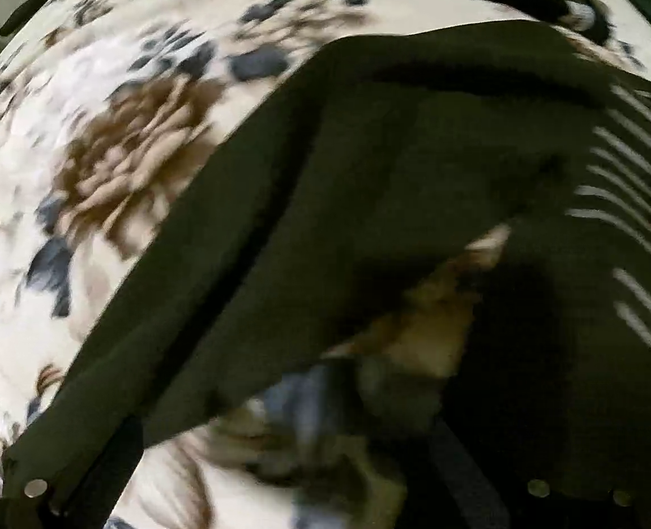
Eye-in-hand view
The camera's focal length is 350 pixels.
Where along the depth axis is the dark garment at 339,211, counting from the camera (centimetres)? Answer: about 15.9 centimetres
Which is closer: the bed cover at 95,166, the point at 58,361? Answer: the point at 58,361
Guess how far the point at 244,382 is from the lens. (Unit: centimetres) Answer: about 14.0 centimetres
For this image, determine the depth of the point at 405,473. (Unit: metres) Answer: about 0.125 metres
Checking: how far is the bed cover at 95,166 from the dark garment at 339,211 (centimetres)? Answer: about 17.6 centimetres
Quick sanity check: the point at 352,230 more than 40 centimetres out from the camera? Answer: no
